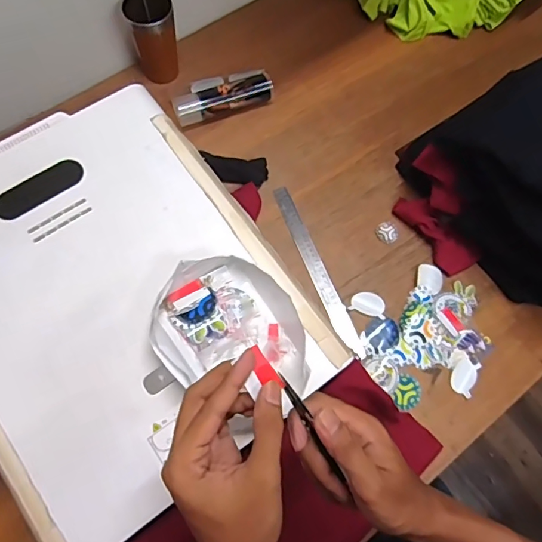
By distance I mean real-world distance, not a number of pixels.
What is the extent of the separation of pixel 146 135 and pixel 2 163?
0.637 feet

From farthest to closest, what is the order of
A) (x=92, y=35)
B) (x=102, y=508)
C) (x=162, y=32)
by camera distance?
(x=92, y=35) > (x=162, y=32) > (x=102, y=508)

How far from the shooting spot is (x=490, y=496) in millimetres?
1420

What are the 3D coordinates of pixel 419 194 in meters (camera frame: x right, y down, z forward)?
(0.266, -0.136, 0.840)

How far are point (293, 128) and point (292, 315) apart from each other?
44.5 cm

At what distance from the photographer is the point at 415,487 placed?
0.354 meters

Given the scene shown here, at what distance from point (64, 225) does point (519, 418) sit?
1.438 metres

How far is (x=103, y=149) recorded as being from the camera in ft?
2.130

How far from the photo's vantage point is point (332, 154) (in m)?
0.869

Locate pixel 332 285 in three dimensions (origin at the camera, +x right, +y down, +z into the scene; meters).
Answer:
(0.103, 0.023, 0.786)

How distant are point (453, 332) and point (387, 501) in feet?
1.587

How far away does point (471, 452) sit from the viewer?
143.9cm

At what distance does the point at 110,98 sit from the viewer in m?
0.678

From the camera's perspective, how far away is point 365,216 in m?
0.834

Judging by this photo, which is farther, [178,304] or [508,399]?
[508,399]

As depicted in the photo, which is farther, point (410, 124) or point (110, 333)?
point (410, 124)

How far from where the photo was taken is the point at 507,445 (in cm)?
146.2

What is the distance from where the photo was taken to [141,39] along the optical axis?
816mm

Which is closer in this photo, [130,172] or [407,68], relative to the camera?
[130,172]

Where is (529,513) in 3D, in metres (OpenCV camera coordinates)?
(0.789, 0.740, 1.436)

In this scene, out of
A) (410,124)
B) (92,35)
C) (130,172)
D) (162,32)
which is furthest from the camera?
(92,35)

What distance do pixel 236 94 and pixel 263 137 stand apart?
9.5 cm

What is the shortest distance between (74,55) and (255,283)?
2.512 ft
